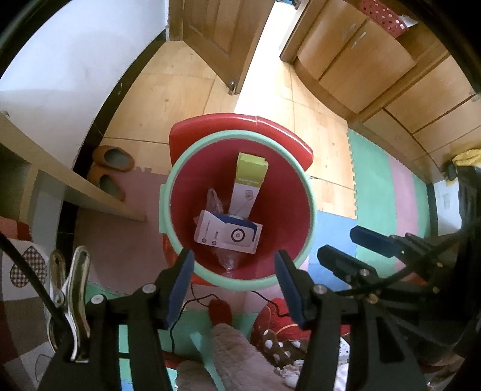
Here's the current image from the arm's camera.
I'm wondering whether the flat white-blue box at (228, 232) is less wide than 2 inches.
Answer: No
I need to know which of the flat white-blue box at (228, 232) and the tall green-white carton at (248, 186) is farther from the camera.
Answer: Probably the flat white-blue box.
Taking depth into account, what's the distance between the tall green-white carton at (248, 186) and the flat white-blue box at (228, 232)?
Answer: Roughly 4.8 inches.
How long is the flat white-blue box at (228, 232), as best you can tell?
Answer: It's 6.0 inches long.
